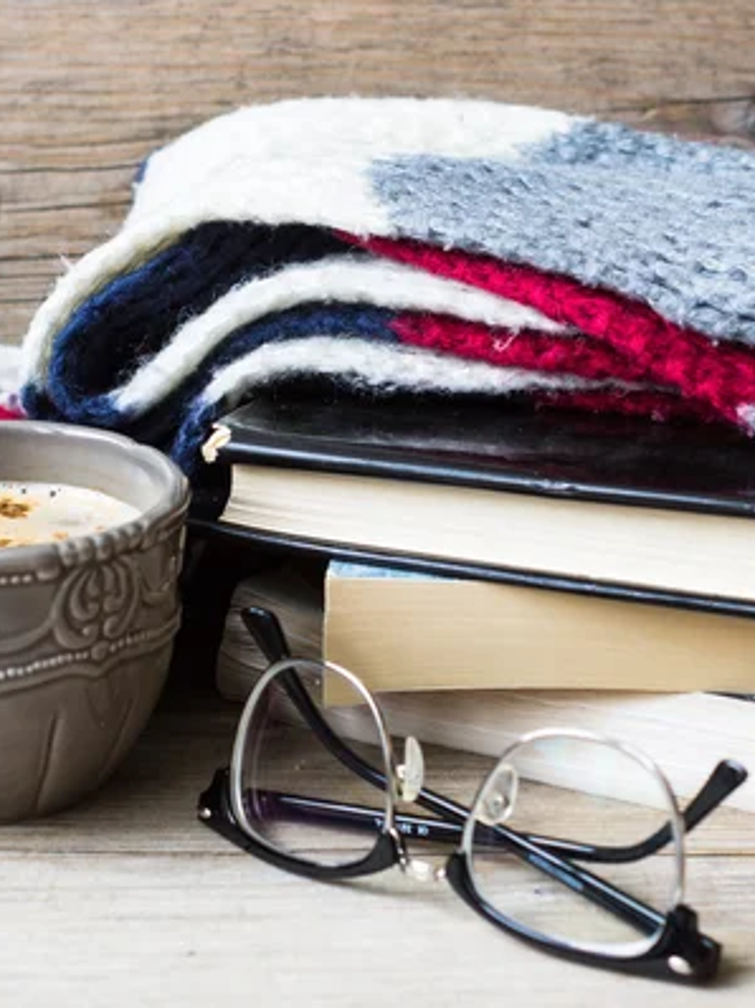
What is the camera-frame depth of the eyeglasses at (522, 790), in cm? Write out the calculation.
Edges: (206, 786), (722, 954)
Real size across the line of sight ≈ 13.6 cm
Size in the image = sqrt((722 - 206)^2 + (954 - 786)^2) = 543 px
Focal length ≈ 3430 px
Distance = focal length * real size / size in the image = 3430 * 13.6 / 543 = 85.9 cm
